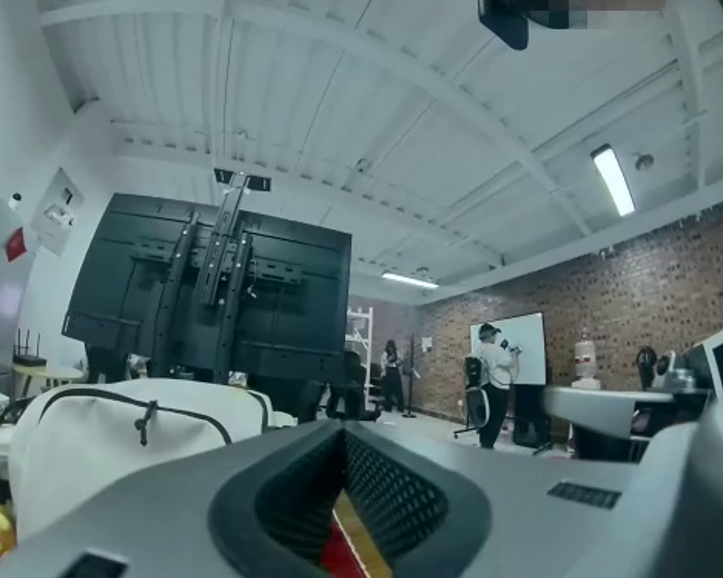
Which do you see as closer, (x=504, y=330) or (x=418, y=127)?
(x=418, y=127)

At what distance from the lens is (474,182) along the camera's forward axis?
2.399m

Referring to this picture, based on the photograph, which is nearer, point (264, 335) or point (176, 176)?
point (264, 335)

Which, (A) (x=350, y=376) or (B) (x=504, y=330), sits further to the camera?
(B) (x=504, y=330)

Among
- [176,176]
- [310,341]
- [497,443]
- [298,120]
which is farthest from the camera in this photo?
[497,443]

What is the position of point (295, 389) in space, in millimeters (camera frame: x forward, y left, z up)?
(1628, 500, -766)

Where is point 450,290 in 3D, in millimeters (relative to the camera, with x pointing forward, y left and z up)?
(4747, -1872, -21)

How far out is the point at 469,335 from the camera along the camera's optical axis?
13.870ft

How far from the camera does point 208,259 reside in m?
0.751

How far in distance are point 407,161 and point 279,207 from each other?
5.718 feet

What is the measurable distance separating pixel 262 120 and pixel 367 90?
937 mm

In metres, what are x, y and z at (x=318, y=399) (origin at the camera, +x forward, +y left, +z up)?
(1.678, 0.330, -0.872)

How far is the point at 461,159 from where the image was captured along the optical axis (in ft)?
6.925

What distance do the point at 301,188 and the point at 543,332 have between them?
3.411 metres

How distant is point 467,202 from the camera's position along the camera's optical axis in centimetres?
271.5

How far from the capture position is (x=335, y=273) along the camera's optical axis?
41.61 inches

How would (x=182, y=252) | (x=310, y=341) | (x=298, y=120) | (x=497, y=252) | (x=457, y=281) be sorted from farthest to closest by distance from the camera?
(x=457, y=281), (x=497, y=252), (x=298, y=120), (x=310, y=341), (x=182, y=252)

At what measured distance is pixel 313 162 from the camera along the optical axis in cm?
223.2

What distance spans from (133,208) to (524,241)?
461.5cm

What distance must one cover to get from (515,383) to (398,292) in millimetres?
2992

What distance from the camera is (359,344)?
4.374 meters

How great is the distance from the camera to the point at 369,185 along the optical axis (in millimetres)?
2568

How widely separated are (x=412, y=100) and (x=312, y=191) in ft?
4.523
